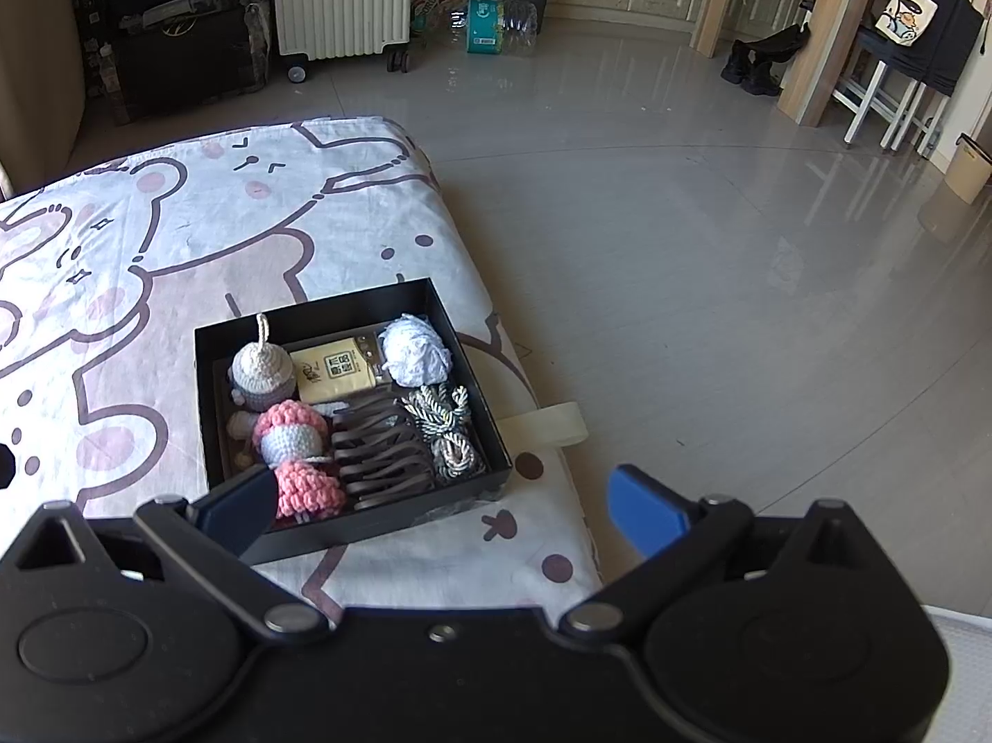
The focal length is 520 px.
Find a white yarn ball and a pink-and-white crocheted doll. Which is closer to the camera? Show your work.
White yarn ball: at (415, 351), depth ≈ 38.9 cm
Pink-and-white crocheted doll: at (288, 434), depth ≈ 34.6 cm
Compare the depths: 34.6 < 38.9
Closer: pink-and-white crocheted doll
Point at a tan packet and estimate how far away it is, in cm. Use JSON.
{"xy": [334, 373], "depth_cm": 40.7}
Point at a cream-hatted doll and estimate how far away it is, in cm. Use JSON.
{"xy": [262, 375], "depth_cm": 36.5}
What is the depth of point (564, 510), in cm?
38.9
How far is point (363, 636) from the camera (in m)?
0.053
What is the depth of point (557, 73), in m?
1.316
